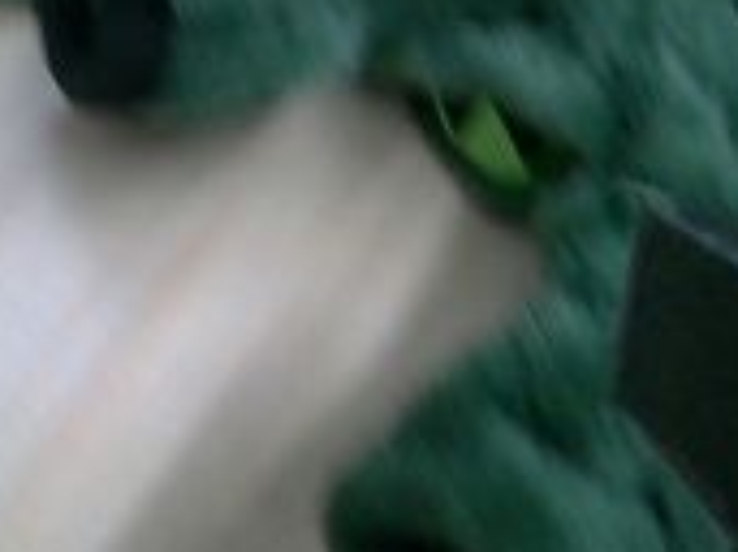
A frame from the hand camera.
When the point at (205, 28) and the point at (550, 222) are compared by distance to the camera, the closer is the point at (205, 28).
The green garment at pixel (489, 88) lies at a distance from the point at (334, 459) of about 7.6 centimeters.
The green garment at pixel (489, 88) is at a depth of 18.4 centimeters.
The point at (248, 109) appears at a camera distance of 19.3 centimeters.
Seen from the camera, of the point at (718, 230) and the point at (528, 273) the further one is the point at (528, 273).
